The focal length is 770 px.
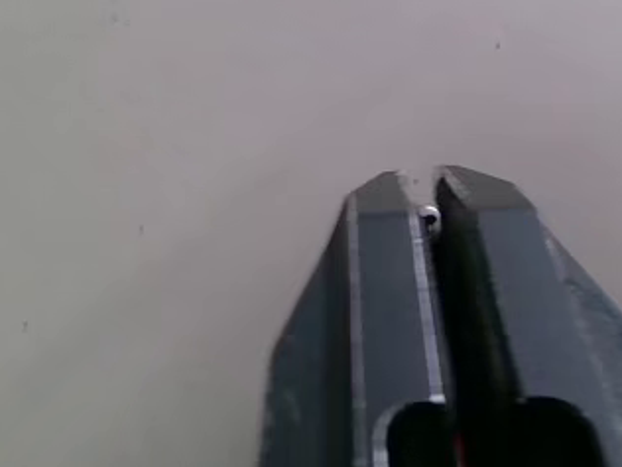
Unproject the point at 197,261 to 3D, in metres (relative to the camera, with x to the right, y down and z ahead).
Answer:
(-0.016, 0.004, 0.115)

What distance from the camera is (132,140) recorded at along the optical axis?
131 millimetres

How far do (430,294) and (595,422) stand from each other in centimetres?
1.8

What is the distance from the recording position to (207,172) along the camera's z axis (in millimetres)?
124

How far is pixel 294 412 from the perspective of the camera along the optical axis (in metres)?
0.064

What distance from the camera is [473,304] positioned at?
69mm

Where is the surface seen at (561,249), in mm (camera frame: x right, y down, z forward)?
(25, 2, 75)

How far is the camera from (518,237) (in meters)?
0.073

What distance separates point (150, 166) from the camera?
0.127 meters

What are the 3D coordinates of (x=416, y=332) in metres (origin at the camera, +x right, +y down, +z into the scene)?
(0.009, 0.008, 0.066)

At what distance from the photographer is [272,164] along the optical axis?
123 millimetres

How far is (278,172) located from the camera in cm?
12.2

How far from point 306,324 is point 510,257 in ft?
0.065

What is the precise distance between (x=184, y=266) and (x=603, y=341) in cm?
6.6

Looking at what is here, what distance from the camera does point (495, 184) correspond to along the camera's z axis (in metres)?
0.088
